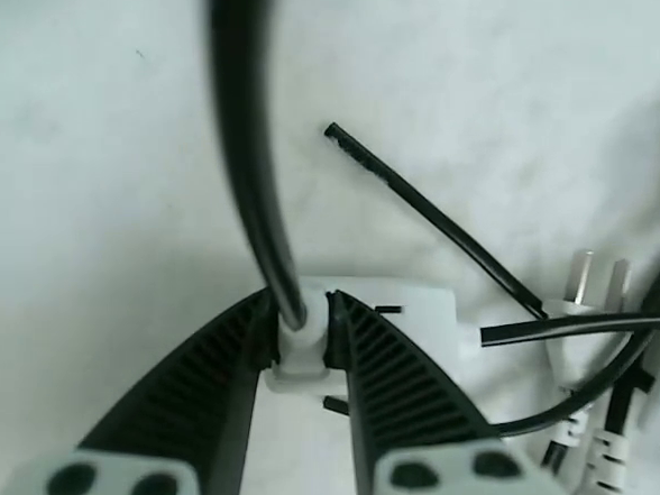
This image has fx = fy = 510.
At what distance from the camera does the white plug @ (299, 355) appear? [millimetres] Just the number. 125
What's the z-distance of the spot at pixel (392, 159) from the camera? [millimetres] Just the number. 142
How far off is the spot at pixel (65, 332) from whoever took this picture? [millimetres] Just the number. 135
